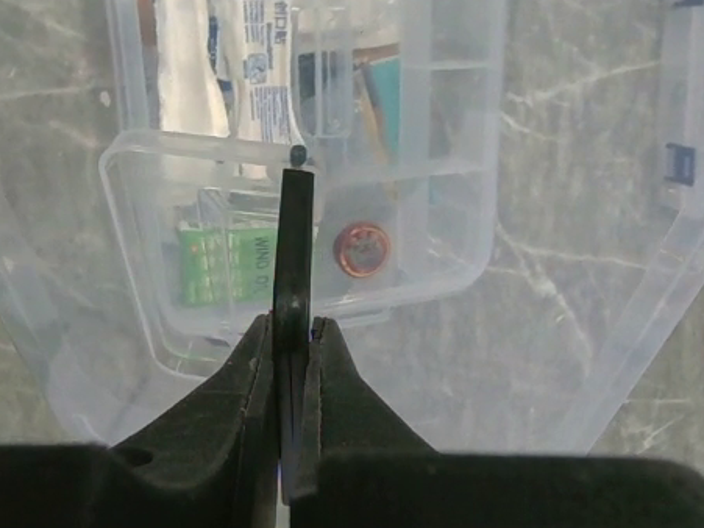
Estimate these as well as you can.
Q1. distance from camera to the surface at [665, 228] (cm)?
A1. 53.4 centimetres.

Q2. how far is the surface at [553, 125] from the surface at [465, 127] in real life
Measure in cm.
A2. It's about 19.3 centimetres.

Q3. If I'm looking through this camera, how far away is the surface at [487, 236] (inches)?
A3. The camera is 12.6 inches from the surface at [487, 236].

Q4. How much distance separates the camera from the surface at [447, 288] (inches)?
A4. Estimated at 12.6 inches.

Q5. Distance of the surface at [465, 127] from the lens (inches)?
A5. 11.6 inches.

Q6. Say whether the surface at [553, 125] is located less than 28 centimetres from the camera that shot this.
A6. No.

